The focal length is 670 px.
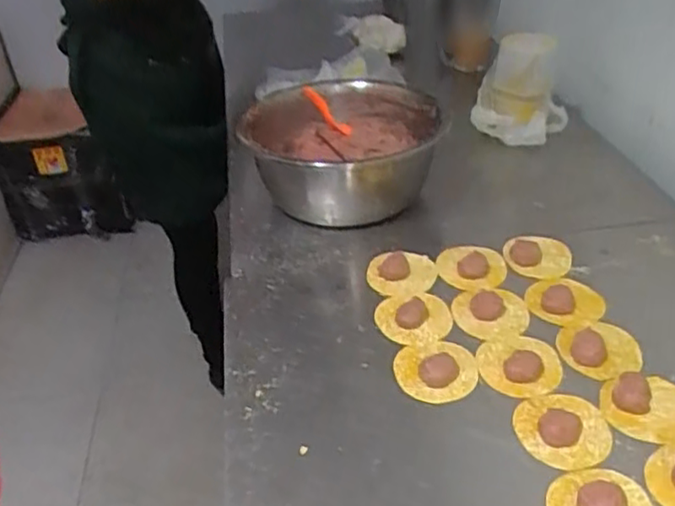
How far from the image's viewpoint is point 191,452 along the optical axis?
63.65 inches

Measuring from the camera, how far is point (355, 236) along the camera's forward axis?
2.883ft

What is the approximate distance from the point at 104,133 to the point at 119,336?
70.0cm

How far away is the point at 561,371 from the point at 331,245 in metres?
0.338

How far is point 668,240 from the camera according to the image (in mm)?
828

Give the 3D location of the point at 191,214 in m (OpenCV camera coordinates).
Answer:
(-0.327, -0.086, 1.501)

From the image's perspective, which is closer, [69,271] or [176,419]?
[176,419]

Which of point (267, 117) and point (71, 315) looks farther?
point (71, 315)

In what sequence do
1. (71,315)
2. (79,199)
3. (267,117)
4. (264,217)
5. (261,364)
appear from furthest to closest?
(79,199) → (71,315) → (267,117) → (264,217) → (261,364)

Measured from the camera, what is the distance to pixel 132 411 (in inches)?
68.66

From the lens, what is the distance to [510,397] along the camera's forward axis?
0.644 m

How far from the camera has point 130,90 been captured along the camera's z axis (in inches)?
52.72

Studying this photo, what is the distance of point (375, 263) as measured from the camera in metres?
0.805

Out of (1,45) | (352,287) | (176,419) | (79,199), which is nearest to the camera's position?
(352,287)

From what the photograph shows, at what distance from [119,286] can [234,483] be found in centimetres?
152.2

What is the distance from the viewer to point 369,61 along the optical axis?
4.153 feet

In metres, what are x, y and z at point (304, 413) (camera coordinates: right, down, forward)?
(-0.032, 0.154, 0.645)

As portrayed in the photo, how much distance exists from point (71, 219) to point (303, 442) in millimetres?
1799

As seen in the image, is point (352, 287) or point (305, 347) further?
point (352, 287)

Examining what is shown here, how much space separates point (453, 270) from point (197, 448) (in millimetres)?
1045

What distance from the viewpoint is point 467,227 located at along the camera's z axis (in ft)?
3.279

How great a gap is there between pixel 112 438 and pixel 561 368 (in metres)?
1.348

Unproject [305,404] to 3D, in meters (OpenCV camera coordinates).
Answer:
(-0.031, 0.148, 0.656)
